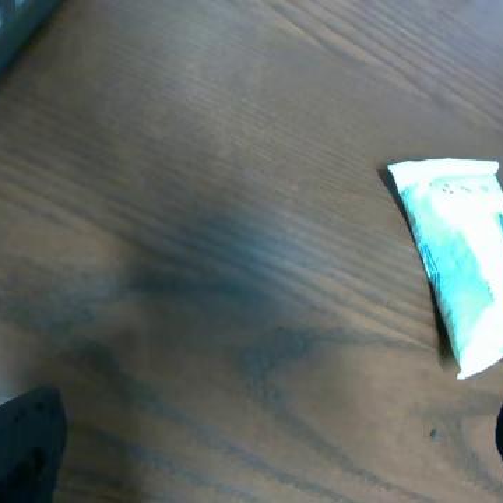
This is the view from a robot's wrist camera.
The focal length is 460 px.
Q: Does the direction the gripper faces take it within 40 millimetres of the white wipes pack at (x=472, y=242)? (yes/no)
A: No.
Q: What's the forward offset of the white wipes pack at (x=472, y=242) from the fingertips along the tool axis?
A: 147 millimetres.
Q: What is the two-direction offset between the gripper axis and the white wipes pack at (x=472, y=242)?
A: Right by 104 millimetres, down by 28 millimetres.
